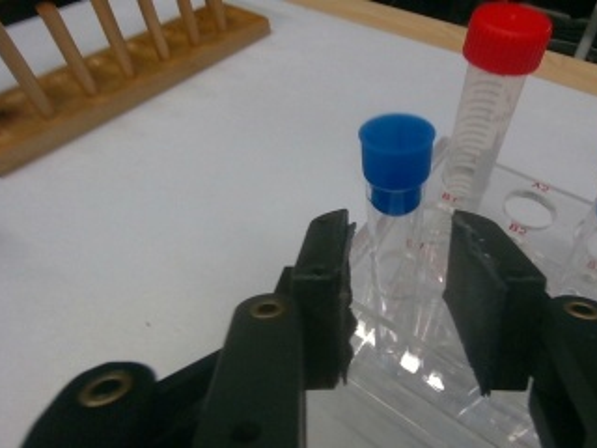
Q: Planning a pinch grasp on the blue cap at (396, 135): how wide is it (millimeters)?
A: approx. 14mm
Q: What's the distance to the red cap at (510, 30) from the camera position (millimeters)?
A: approx. 100mm
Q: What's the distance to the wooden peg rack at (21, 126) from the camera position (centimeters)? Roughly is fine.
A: approx. 26cm
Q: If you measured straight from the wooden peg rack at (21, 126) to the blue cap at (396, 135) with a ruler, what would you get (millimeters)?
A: approx. 282mm
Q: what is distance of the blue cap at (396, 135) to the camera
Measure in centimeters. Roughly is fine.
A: approx. 9cm
